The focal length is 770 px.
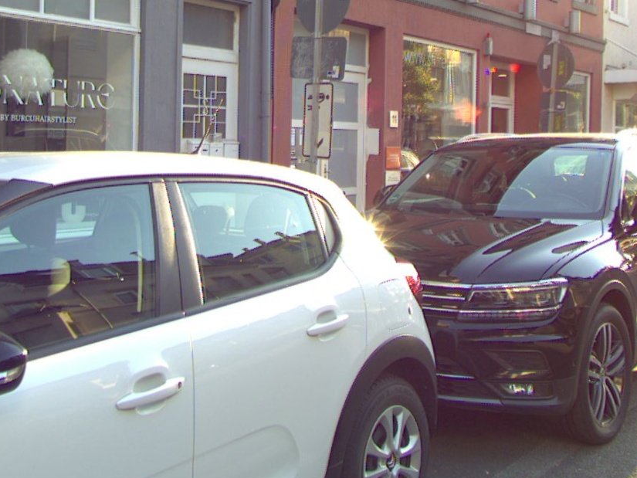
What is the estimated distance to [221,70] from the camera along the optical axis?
870 cm

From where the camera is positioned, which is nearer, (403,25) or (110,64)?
(110,64)

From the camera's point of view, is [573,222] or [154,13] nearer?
[573,222]

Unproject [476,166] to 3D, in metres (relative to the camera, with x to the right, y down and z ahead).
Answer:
(1.23, -0.58, 6.49)

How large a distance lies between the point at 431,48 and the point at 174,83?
21.4 feet

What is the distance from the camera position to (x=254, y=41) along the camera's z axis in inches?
347

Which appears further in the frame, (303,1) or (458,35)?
(458,35)

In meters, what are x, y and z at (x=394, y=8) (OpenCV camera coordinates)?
(1.08, -3.21, 11.25)

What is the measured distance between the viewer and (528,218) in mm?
4661

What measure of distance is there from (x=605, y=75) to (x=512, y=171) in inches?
524

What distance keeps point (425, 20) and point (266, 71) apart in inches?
159

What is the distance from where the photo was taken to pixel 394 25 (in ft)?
36.9

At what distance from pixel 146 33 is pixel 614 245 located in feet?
15.8

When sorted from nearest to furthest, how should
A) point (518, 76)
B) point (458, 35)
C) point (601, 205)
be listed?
point (601, 205), point (458, 35), point (518, 76)

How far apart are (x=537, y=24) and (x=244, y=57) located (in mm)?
8248

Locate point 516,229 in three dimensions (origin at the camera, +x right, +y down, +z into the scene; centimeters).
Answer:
(107, -7, 459)

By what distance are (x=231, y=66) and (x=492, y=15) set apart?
6.48 m

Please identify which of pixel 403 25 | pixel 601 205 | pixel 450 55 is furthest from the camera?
pixel 450 55

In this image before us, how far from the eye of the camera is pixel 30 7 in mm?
6458

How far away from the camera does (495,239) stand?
170 inches

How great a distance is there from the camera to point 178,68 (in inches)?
312

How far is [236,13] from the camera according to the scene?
8752mm

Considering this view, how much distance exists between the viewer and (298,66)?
247 inches
